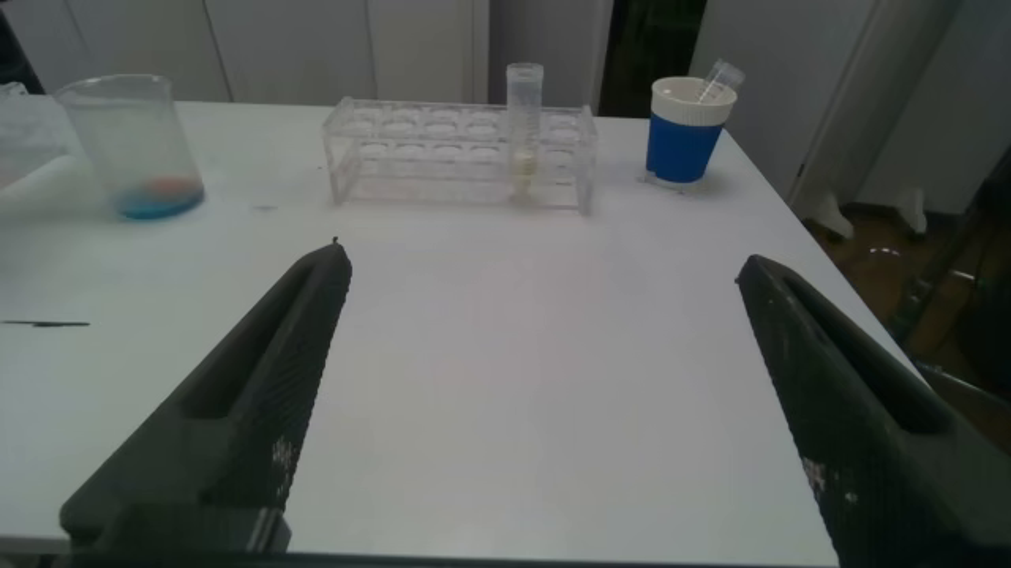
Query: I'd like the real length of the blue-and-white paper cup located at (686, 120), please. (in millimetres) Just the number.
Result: 102
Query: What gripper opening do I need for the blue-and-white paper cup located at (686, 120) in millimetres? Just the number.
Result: 66
